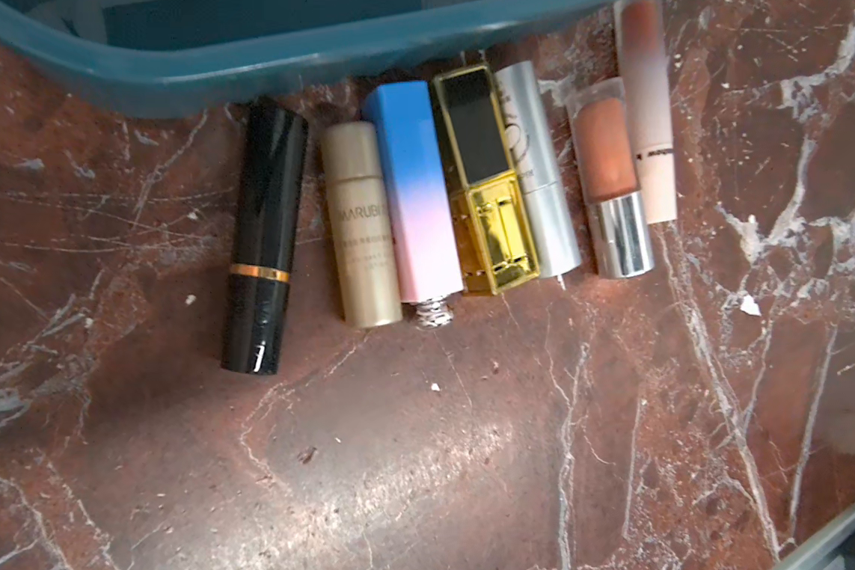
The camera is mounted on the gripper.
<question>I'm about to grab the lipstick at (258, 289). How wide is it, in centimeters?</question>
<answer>1.8 centimeters.</answer>
